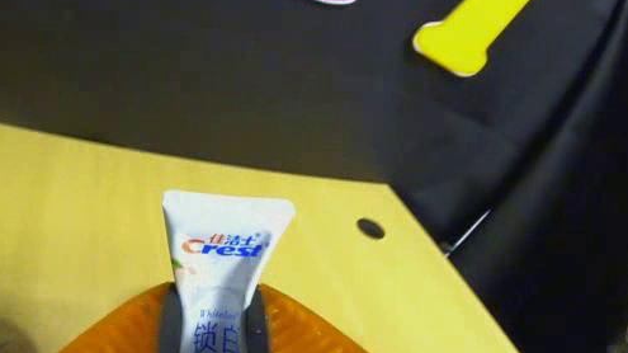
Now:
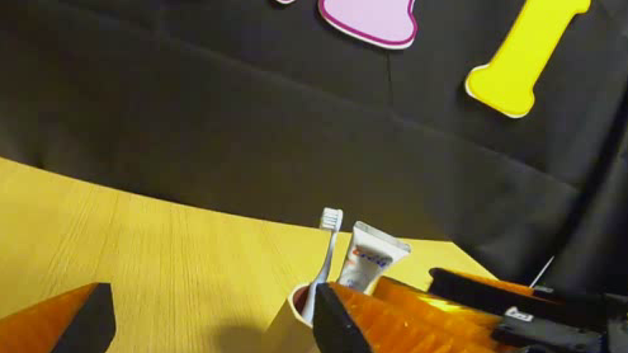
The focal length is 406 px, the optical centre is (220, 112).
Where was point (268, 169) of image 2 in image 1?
[194, 118]
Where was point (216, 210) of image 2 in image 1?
[144, 154]
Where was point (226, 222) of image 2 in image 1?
[153, 168]
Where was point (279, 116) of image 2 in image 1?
[204, 69]
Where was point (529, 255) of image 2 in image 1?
[462, 208]
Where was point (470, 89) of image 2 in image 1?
[418, 45]
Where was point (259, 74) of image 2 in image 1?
[182, 28]
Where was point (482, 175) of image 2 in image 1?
[420, 128]
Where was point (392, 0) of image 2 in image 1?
out of view
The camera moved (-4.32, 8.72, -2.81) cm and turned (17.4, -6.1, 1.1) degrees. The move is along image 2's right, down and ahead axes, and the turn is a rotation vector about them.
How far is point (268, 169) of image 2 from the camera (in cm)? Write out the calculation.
Same point in image 1: (194, 118)
Lens distortion: too large to triangulate
Depth ≈ 56.5 cm
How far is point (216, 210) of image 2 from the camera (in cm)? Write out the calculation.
Same point in image 1: (144, 154)
Lens distortion: too large to triangulate
Depth ≈ 58.8 cm
